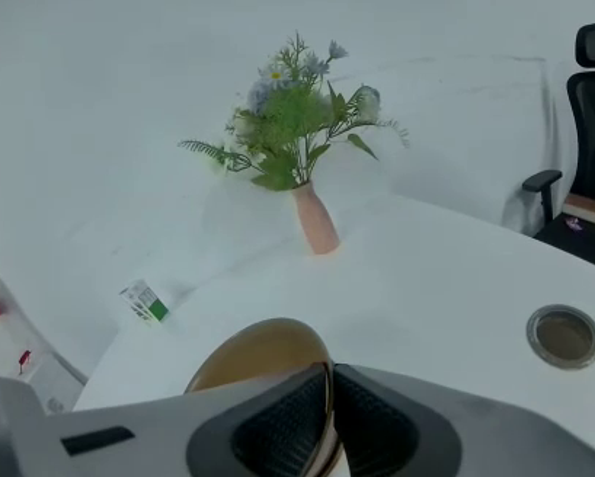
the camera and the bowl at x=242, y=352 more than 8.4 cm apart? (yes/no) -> yes
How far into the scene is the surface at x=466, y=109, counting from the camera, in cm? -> 49 cm
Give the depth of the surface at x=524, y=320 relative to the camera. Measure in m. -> 0.13 m
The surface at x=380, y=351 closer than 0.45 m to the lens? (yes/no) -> yes
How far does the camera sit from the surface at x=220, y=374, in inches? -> 6 in
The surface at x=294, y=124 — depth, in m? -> 0.27 m
